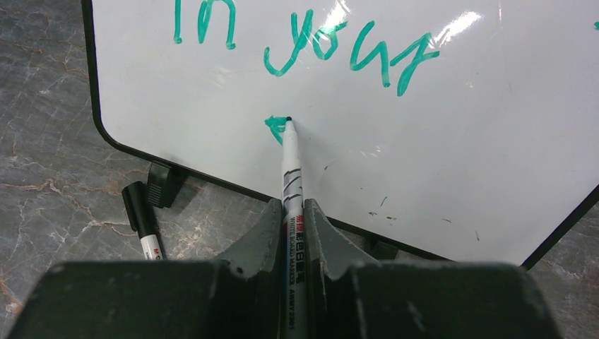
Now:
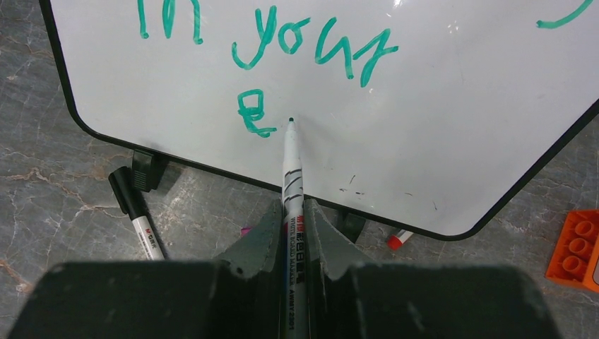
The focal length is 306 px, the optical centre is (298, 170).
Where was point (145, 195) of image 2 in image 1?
[158, 212]
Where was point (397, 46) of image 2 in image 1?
[438, 52]
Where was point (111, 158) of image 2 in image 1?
[128, 173]
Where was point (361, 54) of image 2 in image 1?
[399, 60]
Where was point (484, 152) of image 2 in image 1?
[535, 171]
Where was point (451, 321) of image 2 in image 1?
on the gripper
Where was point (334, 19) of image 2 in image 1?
[372, 23]
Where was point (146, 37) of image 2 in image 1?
[179, 42]
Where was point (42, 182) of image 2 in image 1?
[54, 194]
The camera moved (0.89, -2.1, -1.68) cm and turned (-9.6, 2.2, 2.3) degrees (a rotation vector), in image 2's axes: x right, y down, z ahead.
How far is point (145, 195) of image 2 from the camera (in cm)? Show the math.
Same point in image 1: (158, 212)
Lens distortion: small
Corrected for the turn = (158, 212) rotated by (9.6, -2.2, -2.3) degrees = (146, 167)
Disparity in y = 167 - 195 = -28 px
Pixels from centre = 167 - 170 = -3 px
Depth = (focal length * move down - pixels from centre * move ahead) / disparity = (306 * (-2.1) - (-3) * (-1.68)) / (-28) = (-642.6 - 5.04) / (-28) = -647.64 / (-28) = 23.1 cm
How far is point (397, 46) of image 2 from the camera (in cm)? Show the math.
Same point in image 1: (438, 52)
Lens distortion: small
Corrected for the turn = (438, 52) rotated by (9.6, -2.2, -2.3) degrees = (429, -15)
Disparity in y = -15 - 46 = -61 px
Pixels from centre = -15 - 170 = -185 px
Depth = (focal length * move down - pixels from centre * move ahead) / disparity = (306 * (-2.1) - (-185) * (-1.68)) / (-61) = (-642.6 - 310.8) / (-61) = -953.4 / (-61) = 15.6 cm
